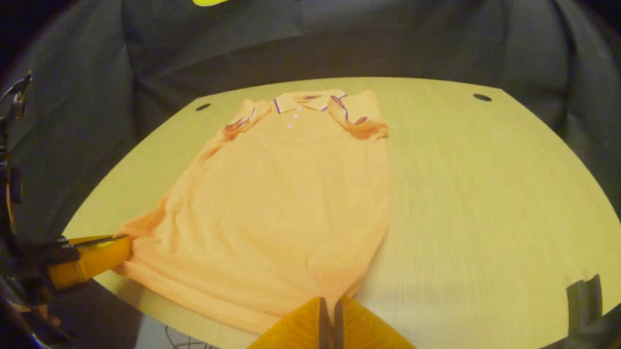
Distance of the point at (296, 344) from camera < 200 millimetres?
yes
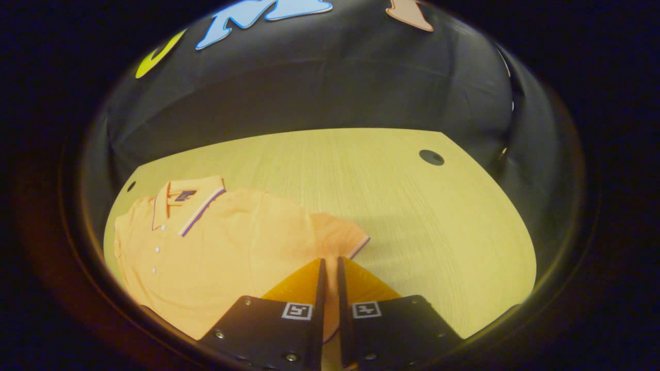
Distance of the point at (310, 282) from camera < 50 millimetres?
no
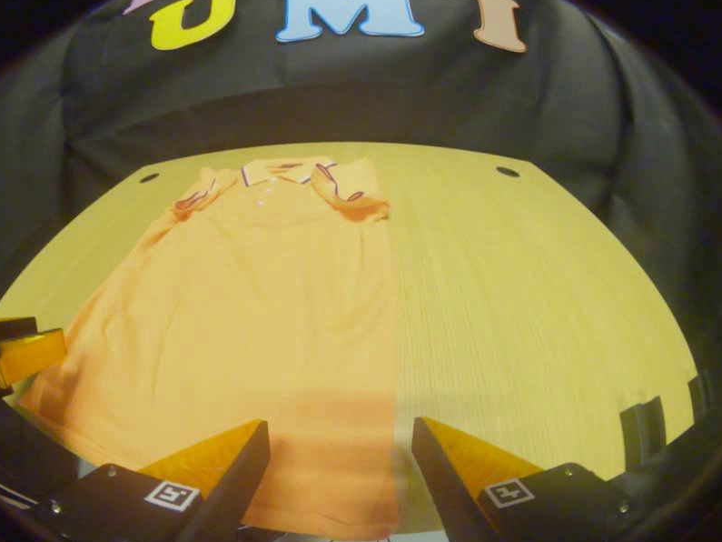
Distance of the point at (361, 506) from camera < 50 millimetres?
no
